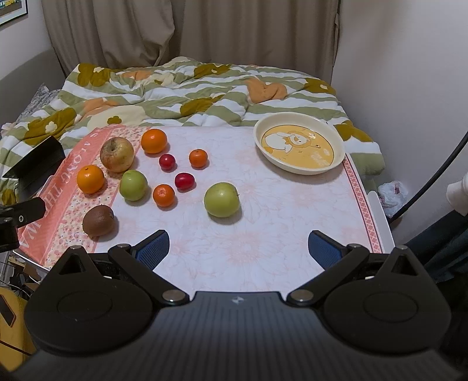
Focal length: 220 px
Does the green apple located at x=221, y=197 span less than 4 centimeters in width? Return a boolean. false
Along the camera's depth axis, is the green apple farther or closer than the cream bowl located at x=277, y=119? closer
